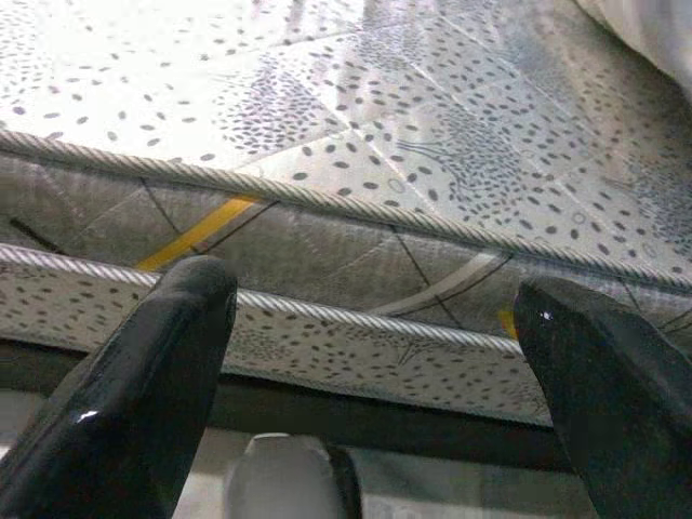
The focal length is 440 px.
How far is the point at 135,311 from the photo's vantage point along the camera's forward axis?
71 millimetres

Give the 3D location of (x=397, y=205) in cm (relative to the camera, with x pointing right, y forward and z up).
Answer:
(2.5, 24.6, 3.0)

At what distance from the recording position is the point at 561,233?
0.263 m

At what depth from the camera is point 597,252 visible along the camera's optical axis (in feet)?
0.855

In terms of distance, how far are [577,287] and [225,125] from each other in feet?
0.723

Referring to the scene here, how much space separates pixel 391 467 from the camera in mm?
540

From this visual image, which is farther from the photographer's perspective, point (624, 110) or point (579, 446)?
point (624, 110)

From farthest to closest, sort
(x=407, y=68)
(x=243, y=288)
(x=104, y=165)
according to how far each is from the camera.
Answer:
(x=407, y=68)
(x=243, y=288)
(x=104, y=165)

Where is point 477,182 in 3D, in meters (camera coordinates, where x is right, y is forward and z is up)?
(0.076, 0.271, 0.048)

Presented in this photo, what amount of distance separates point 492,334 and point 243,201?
0.170m

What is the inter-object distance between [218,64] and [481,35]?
24.5cm

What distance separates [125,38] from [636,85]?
0.440 meters

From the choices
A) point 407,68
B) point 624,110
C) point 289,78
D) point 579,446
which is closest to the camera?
point 579,446

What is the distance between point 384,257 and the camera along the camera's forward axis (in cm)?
24.3

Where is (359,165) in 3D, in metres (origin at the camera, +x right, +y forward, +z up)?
(0.004, 0.257, 0.055)

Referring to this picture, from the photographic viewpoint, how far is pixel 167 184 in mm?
227

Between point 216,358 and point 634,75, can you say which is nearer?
point 216,358

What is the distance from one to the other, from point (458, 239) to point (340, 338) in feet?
0.351

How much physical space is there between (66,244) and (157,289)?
8.02 inches

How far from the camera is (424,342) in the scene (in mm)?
293

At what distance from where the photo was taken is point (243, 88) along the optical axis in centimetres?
27.8

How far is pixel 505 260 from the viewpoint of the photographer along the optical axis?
0.248 meters

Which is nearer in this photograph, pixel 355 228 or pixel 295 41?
pixel 355 228
